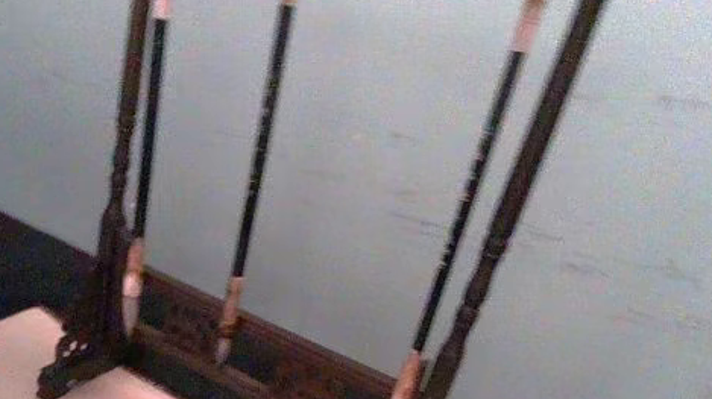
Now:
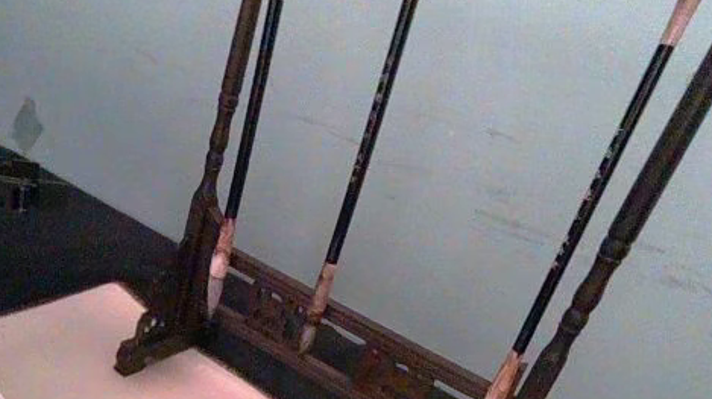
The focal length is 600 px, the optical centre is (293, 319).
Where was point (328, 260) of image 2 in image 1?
[234, 273]
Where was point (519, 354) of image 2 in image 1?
[419, 351]
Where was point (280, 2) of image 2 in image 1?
[162, 22]
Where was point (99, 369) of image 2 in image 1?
[20, 397]
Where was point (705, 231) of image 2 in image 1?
[594, 219]
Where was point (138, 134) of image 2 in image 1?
[55, 154]
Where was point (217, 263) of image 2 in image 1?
[130, 282]
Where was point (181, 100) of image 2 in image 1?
[94, 118]
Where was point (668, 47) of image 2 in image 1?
[520, 55]
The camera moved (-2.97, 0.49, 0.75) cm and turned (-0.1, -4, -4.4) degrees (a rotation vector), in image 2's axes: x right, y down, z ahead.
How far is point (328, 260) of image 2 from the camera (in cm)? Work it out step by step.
Same point in image 1: (234, 273)
Lens distortion: small
With the camera's turn undone = (234, 273) rotated by (0.1, 4, 4.4) degrees = (280, 269)
Shift in x = 280 - 328 = -48 px
Pixels from centre = 280 - 293 = -13 px
Depth = (focal length * move right - pixels from centre * move ahead) / shift = (600 * (-2.97) - (-13) * 0.75) / (-48) = (-1782 - (-9.75)) / (-48) = -1772.25 / (-48) = 36.9 cm
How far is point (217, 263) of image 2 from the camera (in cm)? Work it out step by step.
Same point in image 1: (130, 282)
Lens distortion: small
With the camera's turn undone = (130, 282) rotated by (0.1, 4, 4.4) degrees = (177, 271)
Shift in x = 177 - 217 = -40 px
Pixels from centre = 177 - 293 = -116 px
Depth = (focal length * move right - pixels from centre * move ahead) / shift = (600 * (-2.97) - (-116) * 0.75) / (-40) = (-1782 - (-87)) / (-40) = -1695 / (-40) = 42.4 cm
